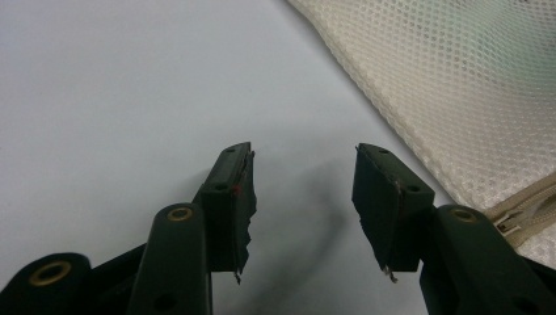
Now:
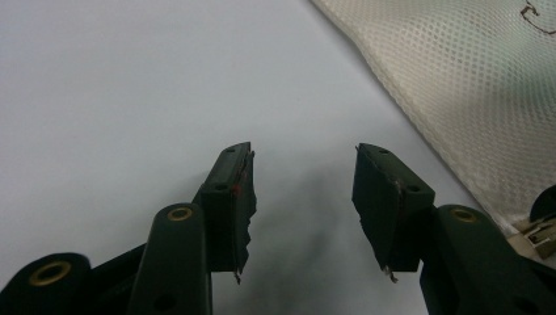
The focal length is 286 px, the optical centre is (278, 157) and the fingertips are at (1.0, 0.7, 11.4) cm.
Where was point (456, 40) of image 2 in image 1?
[422, 13]
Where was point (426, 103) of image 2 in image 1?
[396, 92]
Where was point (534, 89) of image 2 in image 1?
[507, 63]
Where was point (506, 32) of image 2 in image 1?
[476, 1]
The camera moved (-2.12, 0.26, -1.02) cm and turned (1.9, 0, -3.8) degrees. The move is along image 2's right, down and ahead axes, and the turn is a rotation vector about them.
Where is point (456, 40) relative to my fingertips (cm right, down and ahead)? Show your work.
In image 1: (422, 13)
Lens distortion: small
Corrected for the turn = (422, 13) rotated by (-1.9, 0, 3.8) degrees = (429, 34)
Shift in x = 429 - 456 = -27 px
Pixels from centre = 429 - 278 = 151 px
Depth = (focal length * move right - pixels from centre * move ahead) / shift = (286 * (-2.12) - 151 * (-1.02)) / (-27) = (-606.32 - (-154.02)) / (-27) = -452.3 / (-27) = 16.8 cm
Right of the camera: about 10.7 cm
Down from the camera: about -7.0 cm
From the fingertips = (right, down, depth) - fingertips = (10.7, -7.0, 16.8) - (1.0, 0.7, 11.4) = (9.7, -7.7, 5.4) cm
Is that point where the fingertips would close? no
